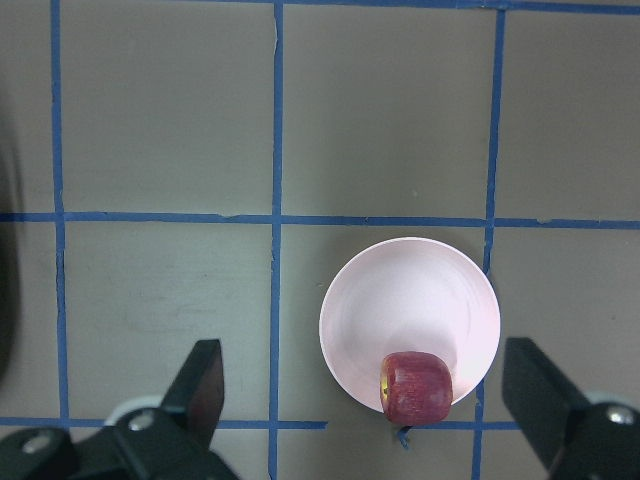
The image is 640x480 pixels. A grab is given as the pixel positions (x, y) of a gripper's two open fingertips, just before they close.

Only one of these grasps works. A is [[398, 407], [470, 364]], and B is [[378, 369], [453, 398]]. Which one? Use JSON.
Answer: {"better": "B", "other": "finger_hits_object"}

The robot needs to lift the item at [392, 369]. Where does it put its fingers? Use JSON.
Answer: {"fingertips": [[373, 387], [458, 386]]}

